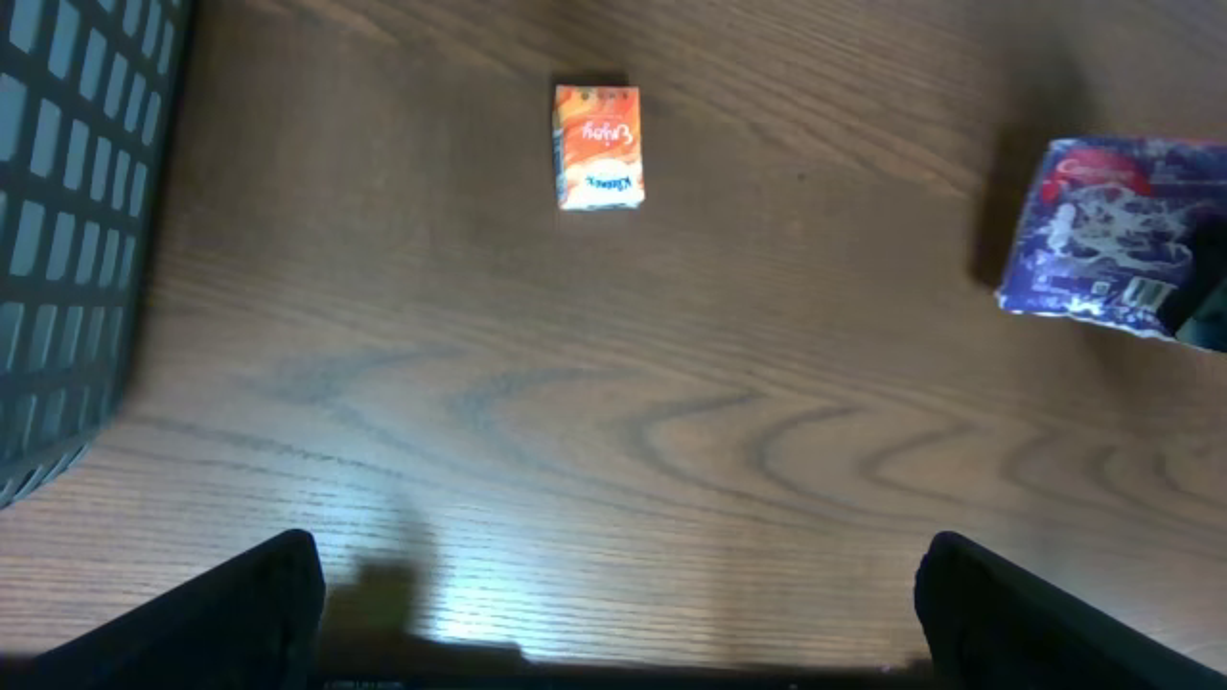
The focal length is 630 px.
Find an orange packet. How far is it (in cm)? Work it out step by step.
Position in the image: (599, 154)
Edges: (595, 87), (601, 208)
Apparent size = sqrt((601 - 595)^2 + (208 - 87)^2) = 121 px
Real size ≈ 7.6 cm
Depth = focal length * real size / apparent size = 630 * 7.6 / 121 = 39.6 cm
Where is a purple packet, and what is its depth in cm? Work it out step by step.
Position in the image: (1126, 192)
Edges: (1098, 324), (1132, 141)
Apparent size = sqrt((1132 - 1098)^2 + (324 - 141)^2) = 186 px
Real size ≈ 11.8 cm
Depth = focal length * real size / apparent size = 630 * 11.8 / 186 = 40.0 cm
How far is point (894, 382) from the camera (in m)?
0.486
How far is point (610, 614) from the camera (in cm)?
43.0
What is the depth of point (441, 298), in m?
0.399
